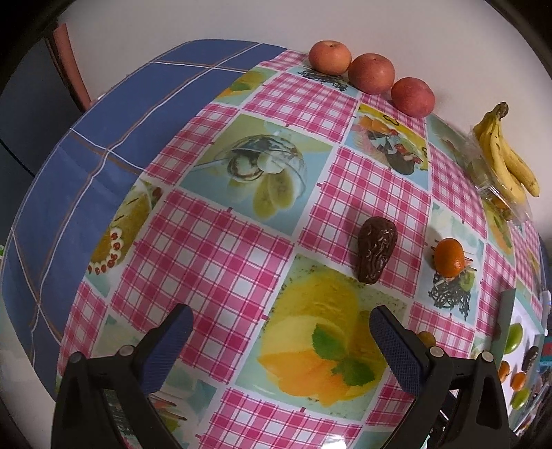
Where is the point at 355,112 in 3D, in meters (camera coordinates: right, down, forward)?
(0.101, -0.174, 0.229)

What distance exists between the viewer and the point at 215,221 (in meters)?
0.168

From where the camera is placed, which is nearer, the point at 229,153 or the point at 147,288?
the point at 147,288

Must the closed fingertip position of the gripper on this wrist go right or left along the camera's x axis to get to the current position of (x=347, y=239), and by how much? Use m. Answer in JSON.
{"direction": "right", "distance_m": 0.058}

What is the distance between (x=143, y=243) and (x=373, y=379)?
0.749 feet

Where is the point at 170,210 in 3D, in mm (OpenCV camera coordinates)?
(-95, -29, 167)

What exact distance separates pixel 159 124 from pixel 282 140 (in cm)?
15.5

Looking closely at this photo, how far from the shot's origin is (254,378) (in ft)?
0.438

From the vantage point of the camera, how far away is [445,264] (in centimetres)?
15.5

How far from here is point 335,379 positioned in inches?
5.42

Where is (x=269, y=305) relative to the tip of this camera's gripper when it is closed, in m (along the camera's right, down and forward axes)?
(-0.007, 0.011, 0.022)

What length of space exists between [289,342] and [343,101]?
294 mm

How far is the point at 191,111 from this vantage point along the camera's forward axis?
8.26 inches

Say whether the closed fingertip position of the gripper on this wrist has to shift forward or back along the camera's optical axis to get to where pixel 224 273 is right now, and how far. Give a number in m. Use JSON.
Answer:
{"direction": "forward", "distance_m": 0.026}

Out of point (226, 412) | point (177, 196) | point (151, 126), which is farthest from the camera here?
point (151, 126)

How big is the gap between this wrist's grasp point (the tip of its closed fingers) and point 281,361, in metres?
0.053

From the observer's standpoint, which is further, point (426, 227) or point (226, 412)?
point (426, 227)

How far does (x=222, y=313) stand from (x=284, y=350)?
0.177ft

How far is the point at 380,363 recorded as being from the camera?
14.4cm

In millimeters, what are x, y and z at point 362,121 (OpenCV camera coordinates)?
(105, -154, 222)

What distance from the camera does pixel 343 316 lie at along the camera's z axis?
0.507 ft

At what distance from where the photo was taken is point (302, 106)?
0.219 metres

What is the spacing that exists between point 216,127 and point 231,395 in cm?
25.6

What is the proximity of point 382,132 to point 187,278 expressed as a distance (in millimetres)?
272

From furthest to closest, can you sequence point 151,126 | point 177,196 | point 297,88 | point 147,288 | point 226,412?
point 297,88, point 151,126, point 177,196, point 147,288, point 226,412

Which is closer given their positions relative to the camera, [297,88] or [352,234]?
[352,234]

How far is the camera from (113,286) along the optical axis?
0.141 metres
